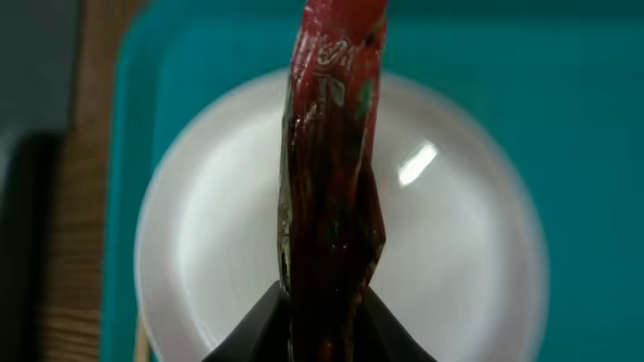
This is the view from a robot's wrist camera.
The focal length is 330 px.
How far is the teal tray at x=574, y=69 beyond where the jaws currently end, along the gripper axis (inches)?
3.3 in
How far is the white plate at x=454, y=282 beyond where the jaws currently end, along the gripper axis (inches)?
1.7 in
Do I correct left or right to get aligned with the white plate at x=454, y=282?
right
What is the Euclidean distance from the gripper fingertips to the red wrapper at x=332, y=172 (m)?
0.041 m
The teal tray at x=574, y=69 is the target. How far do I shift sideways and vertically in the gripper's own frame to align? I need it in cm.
right by 11.6 cm, then up by 5.6 cm
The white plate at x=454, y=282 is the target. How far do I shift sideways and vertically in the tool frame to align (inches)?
right by 2.4 in, then down by 1.3 in
